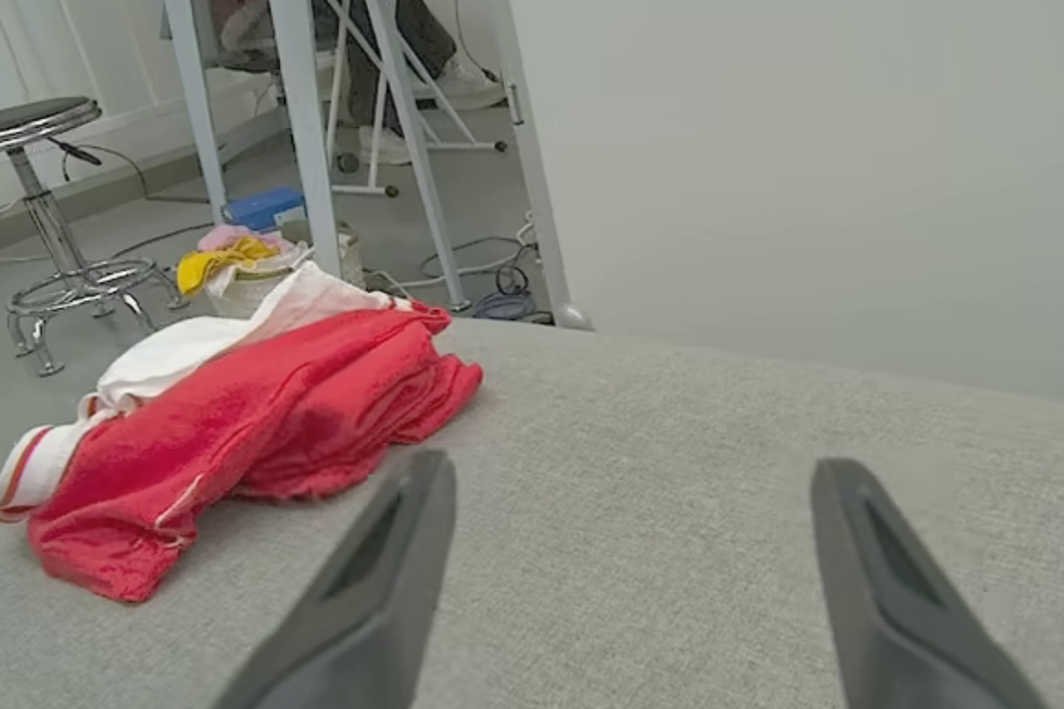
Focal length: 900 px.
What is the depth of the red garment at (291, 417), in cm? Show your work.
Physical span ~ 19.1 cm
Edges: (37, 554), (431, 342)
Span in pixels = sqrt((431 - 37)**2 + (554 - 342)**2) = 447 px
Depth = focal length * physical span / span in pixels = 900 * 19.1 / 447 = 38.5 cm
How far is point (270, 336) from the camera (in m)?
0.426
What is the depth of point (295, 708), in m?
0.073
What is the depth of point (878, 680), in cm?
8.3
